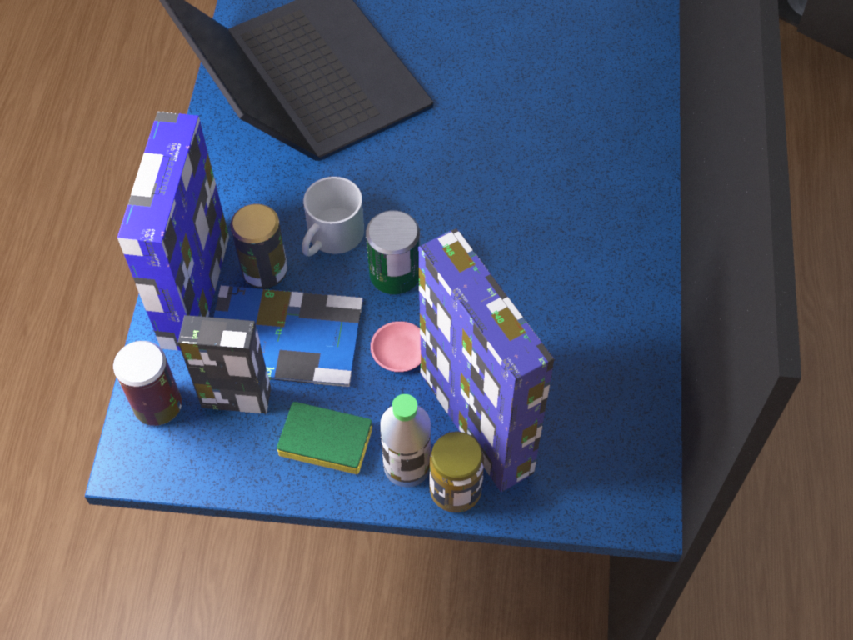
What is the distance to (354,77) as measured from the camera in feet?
6.289

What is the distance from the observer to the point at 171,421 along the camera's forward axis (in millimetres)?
1619

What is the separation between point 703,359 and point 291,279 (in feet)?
1.968

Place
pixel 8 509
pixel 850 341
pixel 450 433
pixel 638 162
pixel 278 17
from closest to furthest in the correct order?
pixel 450 433 → pixel 638 162 → pixel 278 17 → pixel 8 509 → pixel 850 341

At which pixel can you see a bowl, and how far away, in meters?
(396,346), 1.673 meters

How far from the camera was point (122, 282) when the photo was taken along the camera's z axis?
2.658 metres

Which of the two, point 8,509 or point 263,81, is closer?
point 263,81

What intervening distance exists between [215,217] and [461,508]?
1.751 ft

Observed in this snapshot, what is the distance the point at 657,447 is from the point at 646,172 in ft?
1.512

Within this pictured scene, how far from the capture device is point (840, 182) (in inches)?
109.91

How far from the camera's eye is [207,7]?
308.9 cm

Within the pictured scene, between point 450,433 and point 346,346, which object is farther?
point 346,346

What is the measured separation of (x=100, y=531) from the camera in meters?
2.360

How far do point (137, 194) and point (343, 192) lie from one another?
1.206ft

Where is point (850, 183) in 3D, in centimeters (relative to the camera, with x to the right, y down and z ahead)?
(98.4, -31.6, 279.0)

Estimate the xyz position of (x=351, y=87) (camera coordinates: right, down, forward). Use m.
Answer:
(-0.118, -0.369, 1.906)

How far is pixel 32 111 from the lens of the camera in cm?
291.3

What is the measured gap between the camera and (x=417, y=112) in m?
1.885

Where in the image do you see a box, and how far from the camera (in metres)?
[174, 227], 1.488 metres
